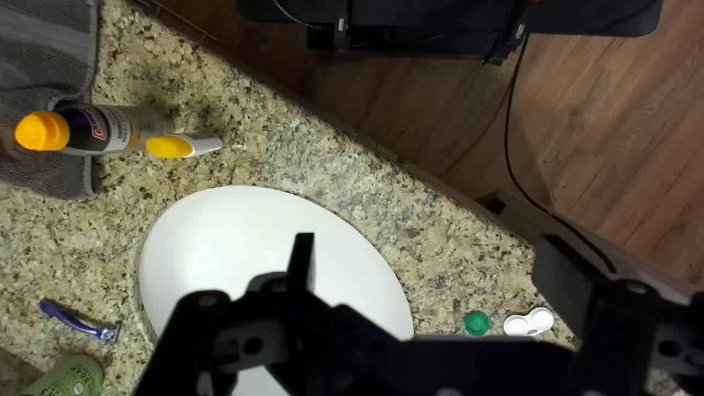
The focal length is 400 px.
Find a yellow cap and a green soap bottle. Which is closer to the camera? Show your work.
Yellow cap: at (42, 133), depth ≈ 34.7 cm
Green soap bottle: at (74, 377), depth ≈ 56.2 cm
Comparison: 34.7 < 56.2
Closer: yellow cap
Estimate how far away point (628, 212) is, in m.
1.372
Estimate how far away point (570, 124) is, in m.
1.329
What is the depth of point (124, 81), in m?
0.524
